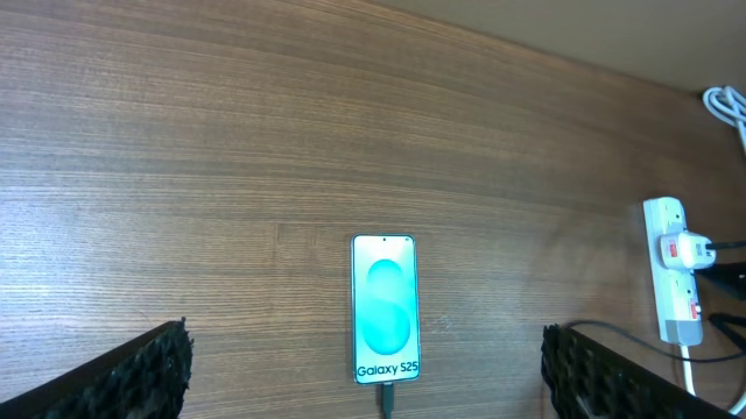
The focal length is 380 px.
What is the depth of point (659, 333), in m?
0.52
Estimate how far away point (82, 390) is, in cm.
6.2
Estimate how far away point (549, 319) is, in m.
0.46
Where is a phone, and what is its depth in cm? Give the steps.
Location: (387, 361)
Endpoints: (381, 235), (388, 381)
Apparent span = √((388 - 381)² + (381 - 235)²) = 146 px
Actual span ≈ 14.4 cm
Distance = focal length · actual span / apparent span = 380 · 14.4 / 146 = 37.5 cm
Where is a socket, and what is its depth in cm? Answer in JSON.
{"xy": [674, 285], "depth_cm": 51.6}
